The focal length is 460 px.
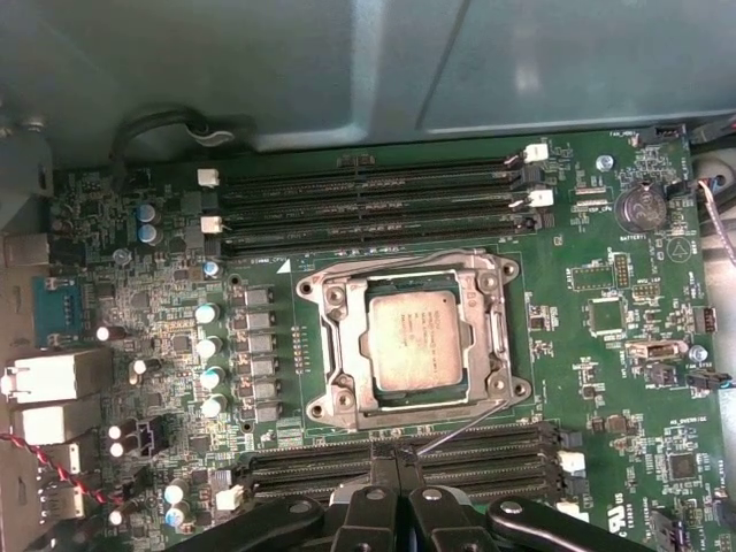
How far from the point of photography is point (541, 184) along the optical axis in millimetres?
204

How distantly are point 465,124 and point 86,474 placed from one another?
22.5 cm

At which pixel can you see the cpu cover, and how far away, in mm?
(405, 277), 207 mm

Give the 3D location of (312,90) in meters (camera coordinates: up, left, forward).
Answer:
(0.069, 0.020, 0.164)

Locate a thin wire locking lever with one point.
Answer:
(465, 428)

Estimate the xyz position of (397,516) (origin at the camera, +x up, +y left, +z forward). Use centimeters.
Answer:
(-5.3, -0.7, 10.2)

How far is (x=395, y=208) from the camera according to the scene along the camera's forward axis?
0.21 meters

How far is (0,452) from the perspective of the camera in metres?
0.17

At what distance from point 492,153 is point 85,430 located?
21.7 centimetres

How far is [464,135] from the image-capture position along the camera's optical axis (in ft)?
0.69

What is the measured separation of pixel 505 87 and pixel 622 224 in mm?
95

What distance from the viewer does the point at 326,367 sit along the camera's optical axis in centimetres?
20.2

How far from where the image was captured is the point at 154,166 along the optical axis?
20.7 centimetres

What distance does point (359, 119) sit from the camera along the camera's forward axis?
0.19 m

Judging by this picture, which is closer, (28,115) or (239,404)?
(28,115)

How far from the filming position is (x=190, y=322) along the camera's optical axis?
0.673 feet

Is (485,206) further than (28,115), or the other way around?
(485,206)

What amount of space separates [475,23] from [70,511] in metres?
0.23
